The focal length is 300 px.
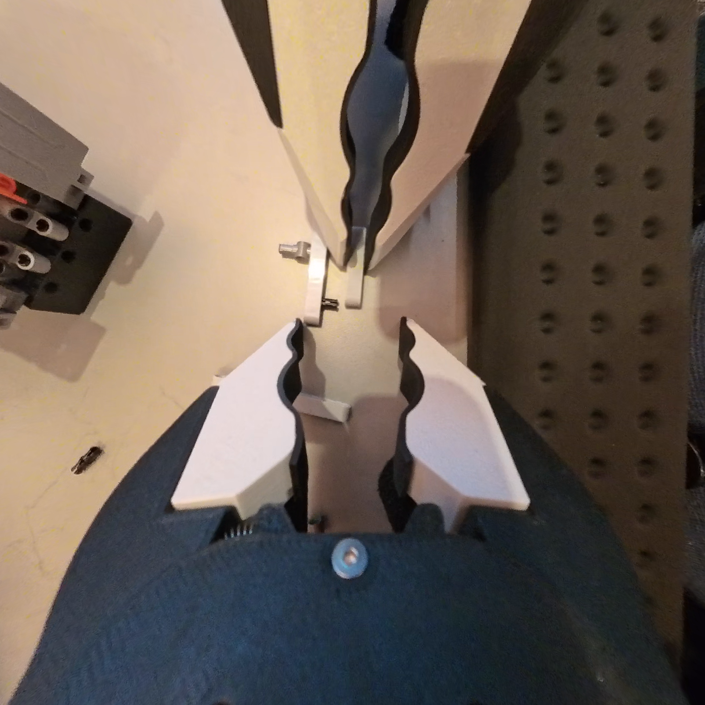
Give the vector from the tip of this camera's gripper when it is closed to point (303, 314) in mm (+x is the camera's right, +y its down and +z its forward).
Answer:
(-26, -4, 3)

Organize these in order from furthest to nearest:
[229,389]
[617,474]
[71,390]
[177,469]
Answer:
[71,390] → [617,474] → [229,389] → [177,469]

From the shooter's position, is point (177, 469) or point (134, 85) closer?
point (177, 469)

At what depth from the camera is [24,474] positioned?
6.16 inches

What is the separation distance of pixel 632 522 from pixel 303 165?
0.670 feet

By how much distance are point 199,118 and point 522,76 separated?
150 millimetres

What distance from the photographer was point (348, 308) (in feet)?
0.51

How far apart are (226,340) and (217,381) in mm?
22

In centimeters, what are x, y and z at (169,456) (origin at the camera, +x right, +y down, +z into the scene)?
(-4.4, 2.5, 7.0)

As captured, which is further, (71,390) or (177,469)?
(71,390)

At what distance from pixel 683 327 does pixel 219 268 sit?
221 millimetres

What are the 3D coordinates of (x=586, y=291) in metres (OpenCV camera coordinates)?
(0.105, -0.027, 0.132)

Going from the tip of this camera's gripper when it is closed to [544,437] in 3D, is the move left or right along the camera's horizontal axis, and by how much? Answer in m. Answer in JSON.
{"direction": "right", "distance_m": 0.087}

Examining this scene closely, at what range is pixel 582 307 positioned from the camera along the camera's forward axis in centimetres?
13.3

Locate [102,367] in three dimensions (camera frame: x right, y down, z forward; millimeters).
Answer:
(-131, 8, 155)

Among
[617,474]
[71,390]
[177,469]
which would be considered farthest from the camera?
[71,390]

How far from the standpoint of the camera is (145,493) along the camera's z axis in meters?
0.06

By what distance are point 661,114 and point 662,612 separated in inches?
8.83

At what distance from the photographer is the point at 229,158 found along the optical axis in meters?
0.15

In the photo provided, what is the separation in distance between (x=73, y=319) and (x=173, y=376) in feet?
0.20

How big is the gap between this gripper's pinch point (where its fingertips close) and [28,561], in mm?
214

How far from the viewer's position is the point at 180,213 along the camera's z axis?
153 mm

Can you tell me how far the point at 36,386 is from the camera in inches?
6.12

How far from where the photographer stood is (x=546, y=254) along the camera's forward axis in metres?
0.13

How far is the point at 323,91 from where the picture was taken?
8.5 cm

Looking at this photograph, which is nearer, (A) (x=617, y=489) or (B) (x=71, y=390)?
(A) (x=617, y=489)

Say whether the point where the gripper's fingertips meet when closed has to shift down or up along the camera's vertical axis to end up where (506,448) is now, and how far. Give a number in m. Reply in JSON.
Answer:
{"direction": "down", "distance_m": 0.039}
